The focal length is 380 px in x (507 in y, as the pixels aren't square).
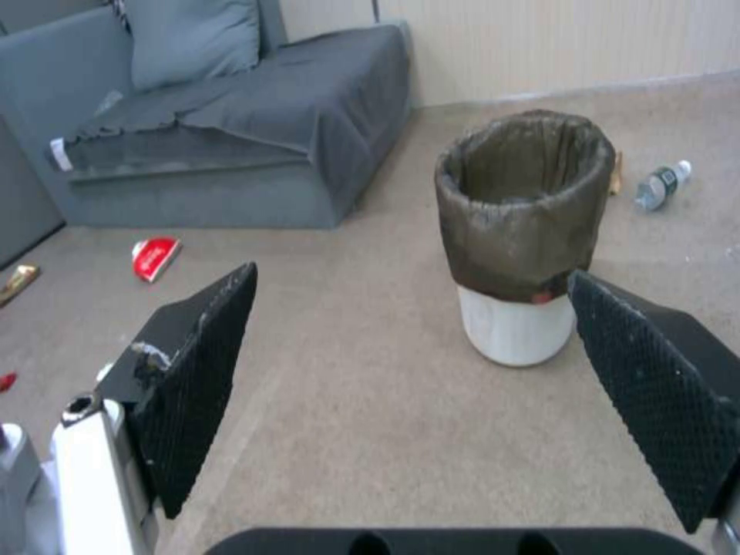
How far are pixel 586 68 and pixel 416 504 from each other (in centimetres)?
138.4

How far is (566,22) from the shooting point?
4.404 feet

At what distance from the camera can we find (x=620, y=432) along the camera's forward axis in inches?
21.13

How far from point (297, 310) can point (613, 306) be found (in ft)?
2.705

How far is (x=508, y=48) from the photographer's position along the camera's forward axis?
1439 millimetres

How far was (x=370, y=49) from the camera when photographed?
122.3 cm

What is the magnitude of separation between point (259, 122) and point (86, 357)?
0.633 metres

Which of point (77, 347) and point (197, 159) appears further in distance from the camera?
point (197, 159)

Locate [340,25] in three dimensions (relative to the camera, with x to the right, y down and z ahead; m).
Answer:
(-0.134, -0.827, 1.617)

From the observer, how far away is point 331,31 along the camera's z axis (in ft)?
5.394

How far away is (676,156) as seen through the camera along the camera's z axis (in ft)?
3.193

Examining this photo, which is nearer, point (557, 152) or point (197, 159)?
point (557, 152)

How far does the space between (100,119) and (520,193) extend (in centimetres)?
152.6

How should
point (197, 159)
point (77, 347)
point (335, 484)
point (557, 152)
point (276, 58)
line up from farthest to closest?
1. point (276, 58)
2. point (197, 159)
3. point (77, 347)
4. point (557, 152)
5. point (335, 484)

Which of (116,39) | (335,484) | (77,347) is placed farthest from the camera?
(116,39)

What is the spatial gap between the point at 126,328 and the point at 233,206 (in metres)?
0.411

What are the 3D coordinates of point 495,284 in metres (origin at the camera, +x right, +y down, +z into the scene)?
(0.180, 0.001, 0.556)

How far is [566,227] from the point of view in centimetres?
50.2

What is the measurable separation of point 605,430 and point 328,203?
785 mm

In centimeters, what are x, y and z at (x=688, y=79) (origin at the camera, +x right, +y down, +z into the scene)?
(104.3, -50.4, 125.3)

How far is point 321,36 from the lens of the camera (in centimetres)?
153.0

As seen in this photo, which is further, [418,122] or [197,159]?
[418,122]

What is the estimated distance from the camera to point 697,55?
126.0 cm
